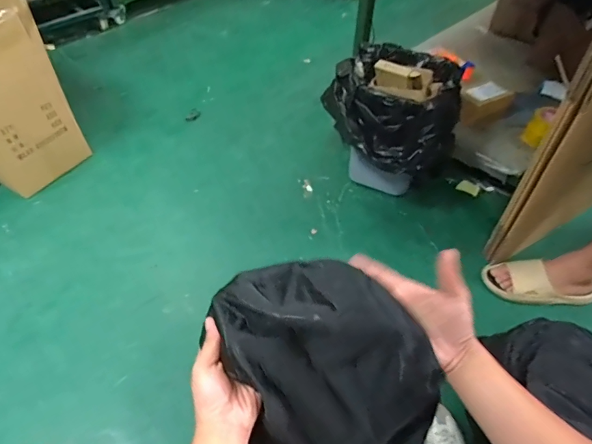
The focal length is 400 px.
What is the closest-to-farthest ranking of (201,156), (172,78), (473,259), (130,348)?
1. (130,348)
2. (473,259)
3. (201,156)
4. (172,78)

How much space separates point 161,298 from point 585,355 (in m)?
0.999

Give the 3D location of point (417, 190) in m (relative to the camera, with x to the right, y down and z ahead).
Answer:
(0.395, -0.101, 1.339)

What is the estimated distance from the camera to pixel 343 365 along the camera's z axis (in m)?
0.472

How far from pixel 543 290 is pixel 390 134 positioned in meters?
0.596

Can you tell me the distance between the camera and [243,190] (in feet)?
4.773

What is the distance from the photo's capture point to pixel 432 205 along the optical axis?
134.4cm

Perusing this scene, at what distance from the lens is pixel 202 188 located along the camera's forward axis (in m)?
1.449

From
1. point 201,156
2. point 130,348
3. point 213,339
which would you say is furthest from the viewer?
point 201,156

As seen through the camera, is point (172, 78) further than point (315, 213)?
Yes

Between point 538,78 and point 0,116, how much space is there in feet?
6.521

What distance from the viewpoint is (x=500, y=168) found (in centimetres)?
129.9

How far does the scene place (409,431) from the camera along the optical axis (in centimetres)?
56.5

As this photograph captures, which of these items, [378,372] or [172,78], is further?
[172,78]

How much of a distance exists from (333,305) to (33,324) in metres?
1.016

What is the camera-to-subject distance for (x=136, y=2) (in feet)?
7.524

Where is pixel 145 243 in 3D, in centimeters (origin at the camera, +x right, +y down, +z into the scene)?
(-49.1, 7.1, 128.6)

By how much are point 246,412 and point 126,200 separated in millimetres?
1116

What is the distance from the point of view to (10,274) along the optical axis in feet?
3.846

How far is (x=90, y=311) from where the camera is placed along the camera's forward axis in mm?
1102

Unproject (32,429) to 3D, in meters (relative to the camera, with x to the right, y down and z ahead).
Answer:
(-0.621, 0.490, 0.909)

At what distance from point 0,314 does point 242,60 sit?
1500mm

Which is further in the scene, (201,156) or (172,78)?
(172,78)
